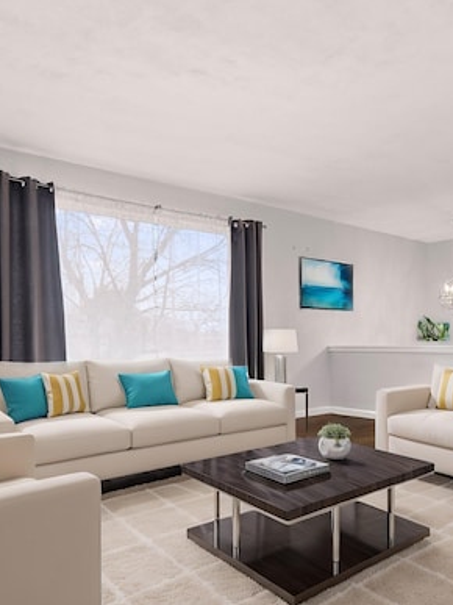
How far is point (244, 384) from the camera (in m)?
4.449
